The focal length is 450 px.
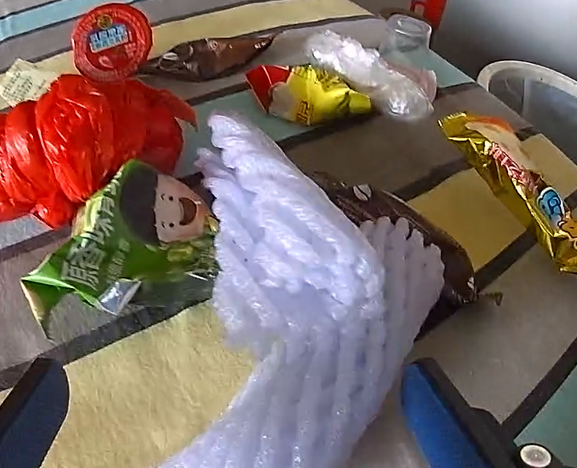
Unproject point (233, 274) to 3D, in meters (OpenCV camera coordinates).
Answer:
(-0.016, 0.011, 0.126)

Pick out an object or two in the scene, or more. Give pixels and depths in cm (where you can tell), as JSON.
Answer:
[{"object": "white foam net sleeve", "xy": [301, 311]}, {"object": "red-lidded cup", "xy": [110, 41], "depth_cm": 21.6}, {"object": "crumpled clear bag", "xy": [370, 77]}, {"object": "yellow-red packet", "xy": [310, 95], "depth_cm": 21.0}, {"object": "red plastic bag", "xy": [37, 158], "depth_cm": 13.8}]

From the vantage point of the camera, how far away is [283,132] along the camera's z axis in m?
0.216

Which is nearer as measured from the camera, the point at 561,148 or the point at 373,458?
the point at 373,458

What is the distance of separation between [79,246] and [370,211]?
0.104 metres

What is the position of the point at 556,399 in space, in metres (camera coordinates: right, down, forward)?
(0.104, 0.062, 0.142)

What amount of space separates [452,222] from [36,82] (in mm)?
216

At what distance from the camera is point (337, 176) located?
0.660 feet

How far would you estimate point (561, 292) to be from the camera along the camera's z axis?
0.570 ft

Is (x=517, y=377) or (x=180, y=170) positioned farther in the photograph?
(x=180, y=170)

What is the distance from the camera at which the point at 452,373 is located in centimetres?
14.6

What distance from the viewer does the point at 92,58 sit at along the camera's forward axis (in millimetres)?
213

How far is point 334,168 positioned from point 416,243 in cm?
7.1

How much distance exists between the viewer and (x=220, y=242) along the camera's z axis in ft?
0.443

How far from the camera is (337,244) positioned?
0.395 ft

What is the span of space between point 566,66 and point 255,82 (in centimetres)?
67.5

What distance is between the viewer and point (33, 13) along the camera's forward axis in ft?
0.948

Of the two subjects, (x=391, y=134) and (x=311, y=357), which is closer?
(x=311, y=357)
